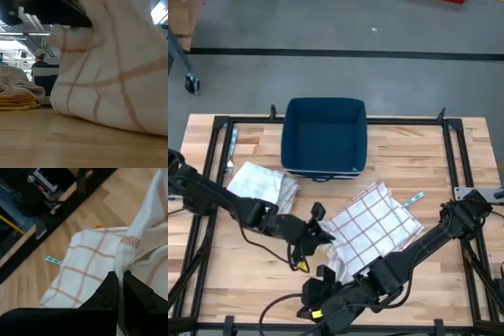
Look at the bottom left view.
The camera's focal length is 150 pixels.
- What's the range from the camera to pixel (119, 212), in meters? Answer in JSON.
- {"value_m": 0.370}
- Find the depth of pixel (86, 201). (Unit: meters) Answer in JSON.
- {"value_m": 0.488}
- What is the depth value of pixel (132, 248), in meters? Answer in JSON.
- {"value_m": 0.104}
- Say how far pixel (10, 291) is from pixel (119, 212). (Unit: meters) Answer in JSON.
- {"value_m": 0.445}
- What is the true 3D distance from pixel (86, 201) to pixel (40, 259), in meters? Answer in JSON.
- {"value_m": 0.239}
